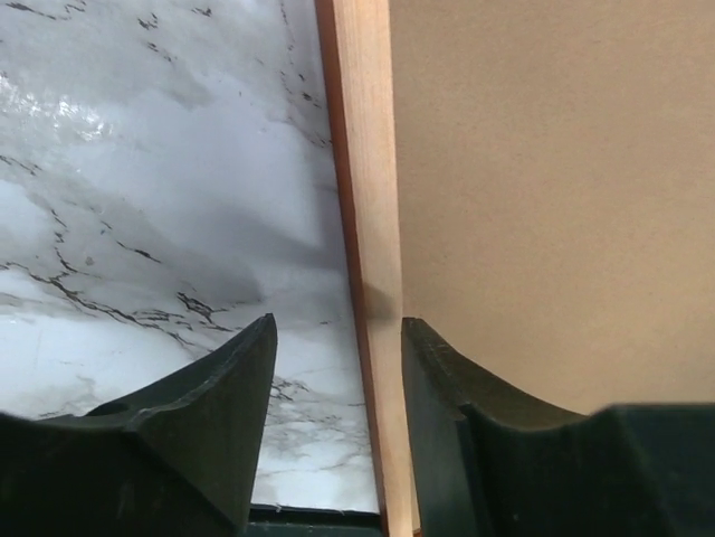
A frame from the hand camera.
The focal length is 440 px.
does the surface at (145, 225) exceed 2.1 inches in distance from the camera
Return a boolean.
true
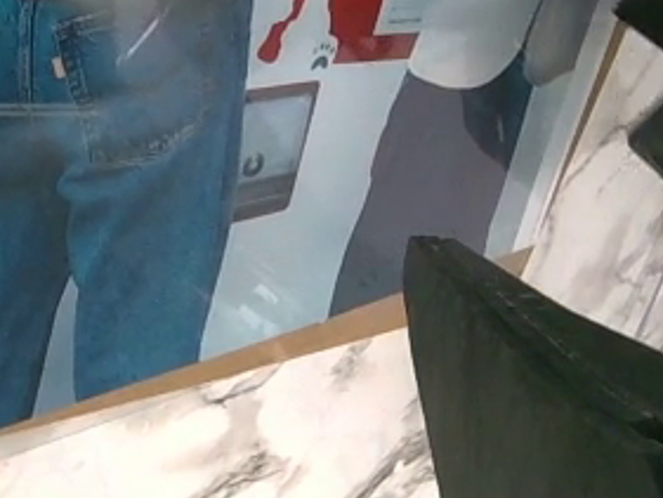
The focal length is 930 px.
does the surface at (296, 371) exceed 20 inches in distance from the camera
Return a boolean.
false
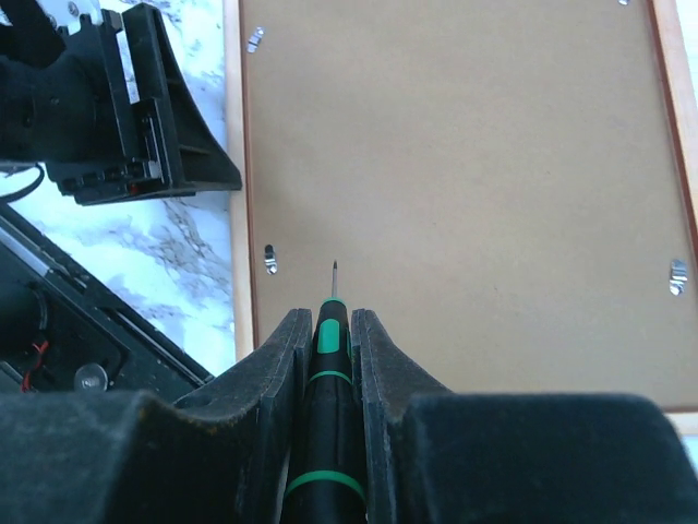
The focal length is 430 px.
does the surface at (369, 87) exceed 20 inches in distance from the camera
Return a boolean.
false
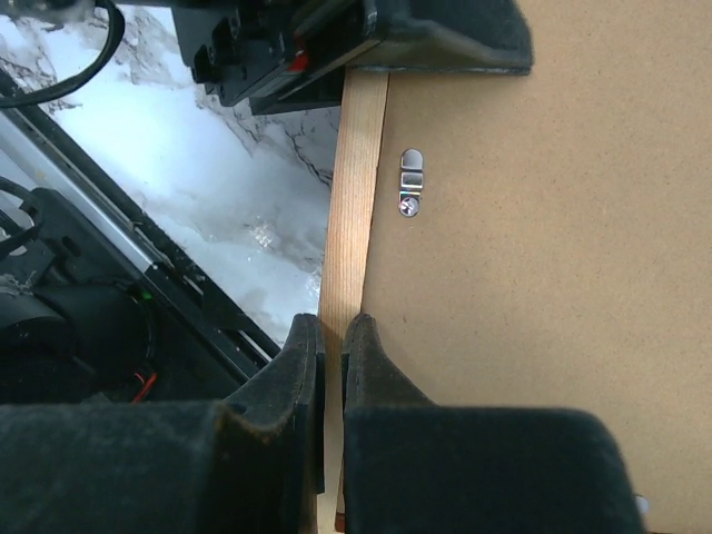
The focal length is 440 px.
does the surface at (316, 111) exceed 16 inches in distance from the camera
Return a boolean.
false
